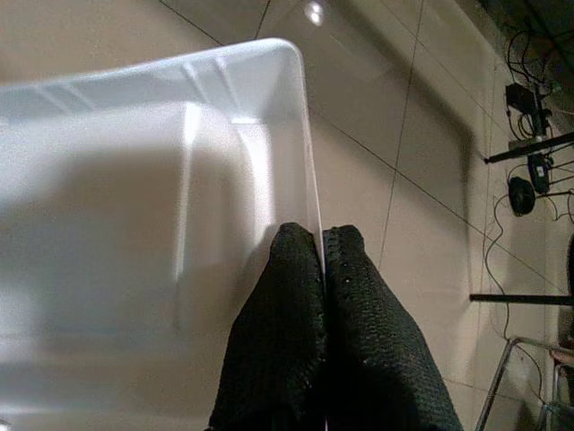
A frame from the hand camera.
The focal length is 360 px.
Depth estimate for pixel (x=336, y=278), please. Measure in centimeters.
About 7 cm.
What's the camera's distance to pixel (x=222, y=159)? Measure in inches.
Pixel (x=222, y=159) sits about 5 in away.
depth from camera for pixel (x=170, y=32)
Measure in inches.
Pixel (x=170, y=32) sits about 29 in away.
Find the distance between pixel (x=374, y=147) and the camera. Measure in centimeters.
Roughly 101 cm from the viewpoint.
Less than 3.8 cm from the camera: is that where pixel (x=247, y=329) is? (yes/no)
No.
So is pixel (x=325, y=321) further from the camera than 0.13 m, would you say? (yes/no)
No.
